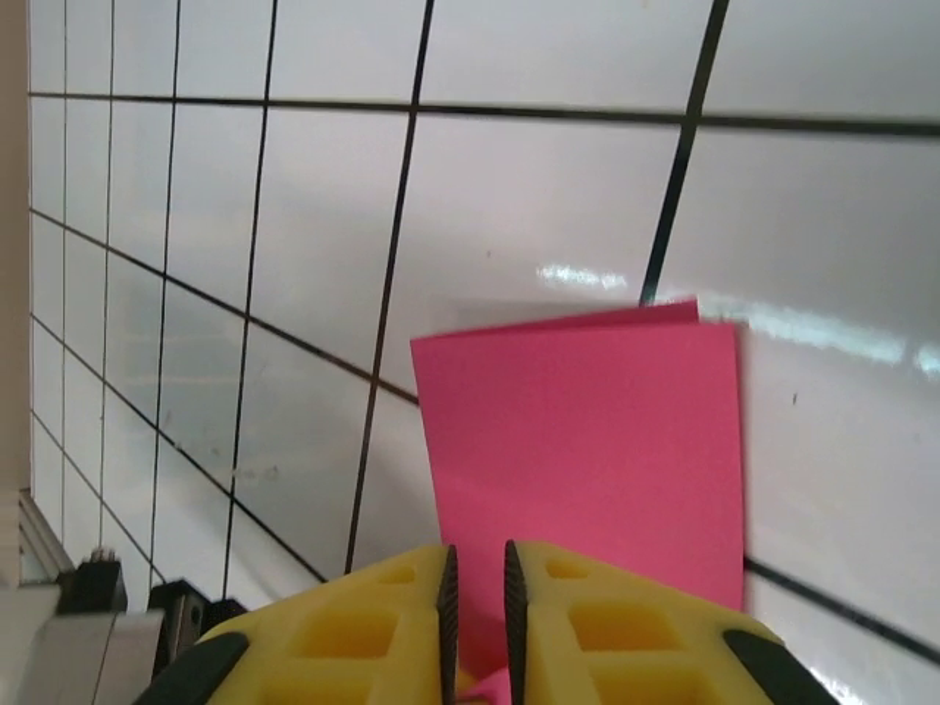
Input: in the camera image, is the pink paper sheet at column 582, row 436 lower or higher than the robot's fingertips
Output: higher
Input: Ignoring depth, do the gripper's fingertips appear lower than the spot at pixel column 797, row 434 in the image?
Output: yes
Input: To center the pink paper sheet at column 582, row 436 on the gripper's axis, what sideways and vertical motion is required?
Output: 3.0 cm to the right; 2.2 cm down
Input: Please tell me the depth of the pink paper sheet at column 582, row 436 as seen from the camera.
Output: 16.6 cm
